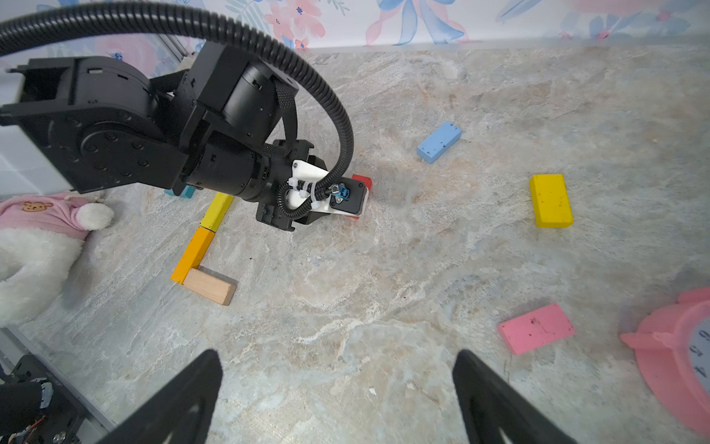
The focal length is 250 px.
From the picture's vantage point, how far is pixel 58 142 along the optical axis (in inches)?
5.81

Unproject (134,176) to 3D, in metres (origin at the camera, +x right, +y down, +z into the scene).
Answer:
(-0.146, -0.030, 0.178)

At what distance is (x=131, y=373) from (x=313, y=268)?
31.1cm

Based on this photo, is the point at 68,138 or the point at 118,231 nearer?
the point at 68,138

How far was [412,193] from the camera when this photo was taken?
0.364 meters

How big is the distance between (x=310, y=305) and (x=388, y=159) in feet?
0.783

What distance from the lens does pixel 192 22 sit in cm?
9.9

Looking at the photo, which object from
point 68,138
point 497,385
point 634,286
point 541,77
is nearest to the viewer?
point 497,385

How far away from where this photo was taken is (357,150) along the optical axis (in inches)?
16.57

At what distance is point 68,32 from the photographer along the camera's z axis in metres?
0.098

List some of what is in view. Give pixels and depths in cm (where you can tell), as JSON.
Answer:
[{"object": "pink wooden block", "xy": [535, 328], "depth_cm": 25.5}, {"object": "loose yellow block", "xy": [551, 200], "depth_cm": 29.7}, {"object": "pink alarm clock", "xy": [676, 346]}]

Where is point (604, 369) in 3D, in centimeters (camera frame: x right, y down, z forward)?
(25.8, 13.4, 24.1)

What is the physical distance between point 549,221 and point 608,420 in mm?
180

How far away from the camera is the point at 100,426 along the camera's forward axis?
35.2 centimetres

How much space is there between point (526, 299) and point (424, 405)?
0.517 feet

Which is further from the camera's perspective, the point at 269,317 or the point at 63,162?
the point at 269,317

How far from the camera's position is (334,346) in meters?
0.312

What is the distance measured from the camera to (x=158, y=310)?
40.2 centimetres
